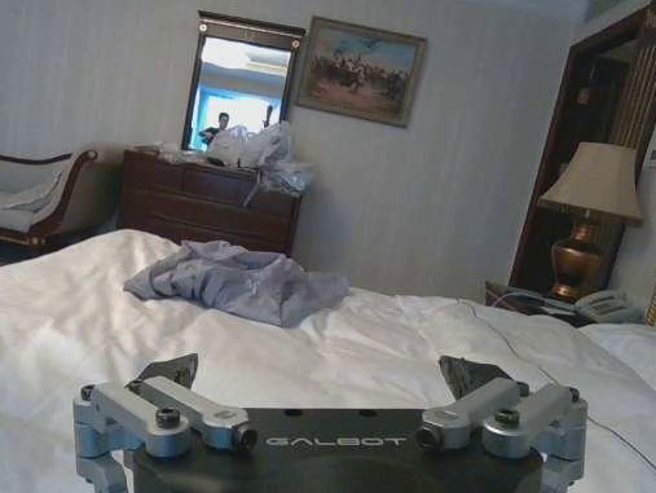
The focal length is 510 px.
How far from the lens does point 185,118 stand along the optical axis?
3549 mm

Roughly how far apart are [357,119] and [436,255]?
44.56 inches

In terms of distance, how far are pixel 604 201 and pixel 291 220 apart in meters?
1.710

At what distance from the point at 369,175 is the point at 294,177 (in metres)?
0.703

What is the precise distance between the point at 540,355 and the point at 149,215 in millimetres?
2620

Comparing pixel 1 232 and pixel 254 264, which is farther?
pixel 1 232

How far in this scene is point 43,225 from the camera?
295.8cm

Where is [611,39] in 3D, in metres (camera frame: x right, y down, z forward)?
(1.642, -1.206, 3.035)

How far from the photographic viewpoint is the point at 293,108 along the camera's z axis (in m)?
3.591

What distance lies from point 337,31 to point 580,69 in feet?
5.368

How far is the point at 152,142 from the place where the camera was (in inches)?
142.68

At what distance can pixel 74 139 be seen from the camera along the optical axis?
3617mm

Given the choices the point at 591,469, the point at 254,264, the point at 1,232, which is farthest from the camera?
the point at 1,232

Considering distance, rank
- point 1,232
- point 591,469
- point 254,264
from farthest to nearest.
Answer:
point 1,232, point 254,264, point 591,469

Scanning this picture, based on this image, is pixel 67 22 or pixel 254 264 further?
pixel 67 22

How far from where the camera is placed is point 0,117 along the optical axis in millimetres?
3590

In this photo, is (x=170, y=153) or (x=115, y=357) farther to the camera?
(x=170, y=153)

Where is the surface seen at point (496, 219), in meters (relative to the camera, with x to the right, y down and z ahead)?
(1.196, -0.195, 3.703)

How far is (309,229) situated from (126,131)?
1.527 meters

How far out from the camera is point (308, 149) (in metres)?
3.635

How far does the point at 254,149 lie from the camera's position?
3.257 meters

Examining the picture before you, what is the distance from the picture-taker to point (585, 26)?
132.78 inches

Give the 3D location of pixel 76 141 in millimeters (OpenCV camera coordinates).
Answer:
(-1858, -777, 3617)
